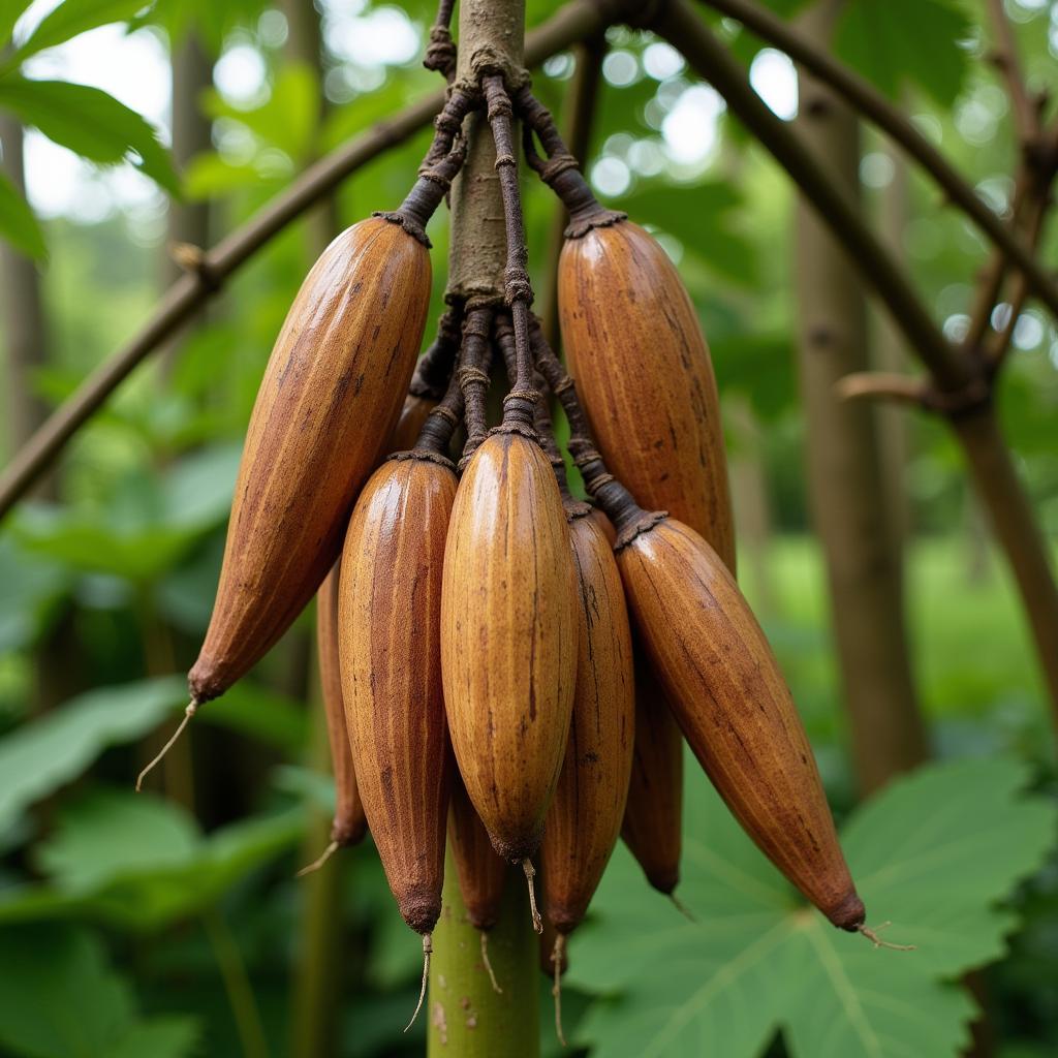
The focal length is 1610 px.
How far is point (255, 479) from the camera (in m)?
0.456
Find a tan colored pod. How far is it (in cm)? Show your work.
Pixel: (315, 437)
Edge pixels: (206, 699), (396, 225)
Size in the image = √((396 − 206)² + (699 − 225)²) = 511 px
Physical size ≈ 14.6 cm
Distance from the camera = focal length × physical size / size in the image = 1610 × 14.6 / 511 = 46.0 cm
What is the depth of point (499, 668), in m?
0.425
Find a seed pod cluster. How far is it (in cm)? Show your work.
Pixel: (503, 567)
Edge pixels: (452, 86), (556, 1012)
Size in the image = √((556 − 452)² + (1012 − 86)²) = 932 px
Physical size ≈ 26.4 cm
Distance from the camera = focal length × physical size / size in the image = 1610 × 26.4 / 932 = 45.6 cm
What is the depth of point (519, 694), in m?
0.424
